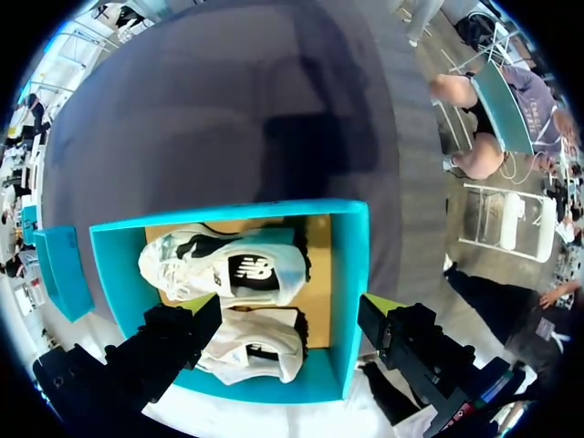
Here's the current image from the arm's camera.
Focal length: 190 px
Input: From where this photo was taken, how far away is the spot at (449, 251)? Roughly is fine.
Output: 109 centimeters
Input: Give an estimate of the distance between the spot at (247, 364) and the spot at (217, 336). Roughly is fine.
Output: 6 centimeters
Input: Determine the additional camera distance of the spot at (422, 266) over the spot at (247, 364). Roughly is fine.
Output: 7 centimeters
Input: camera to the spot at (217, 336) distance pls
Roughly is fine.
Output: 24 centimeters
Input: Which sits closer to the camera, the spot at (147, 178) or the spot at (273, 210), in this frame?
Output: The spot at (273, 210)
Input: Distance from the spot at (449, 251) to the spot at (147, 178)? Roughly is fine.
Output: 171 centimeters
